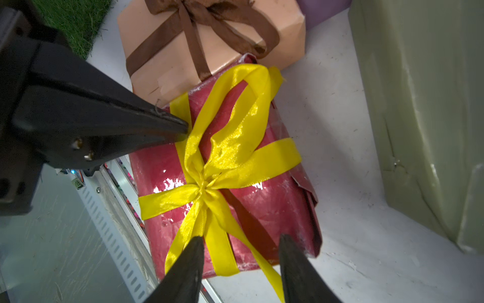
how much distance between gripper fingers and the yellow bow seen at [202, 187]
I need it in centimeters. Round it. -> 5 cm
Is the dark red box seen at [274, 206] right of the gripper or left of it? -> Right
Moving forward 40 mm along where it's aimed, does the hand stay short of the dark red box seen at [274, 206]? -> No
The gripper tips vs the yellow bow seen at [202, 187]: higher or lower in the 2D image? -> Lower
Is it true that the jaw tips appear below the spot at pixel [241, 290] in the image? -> No
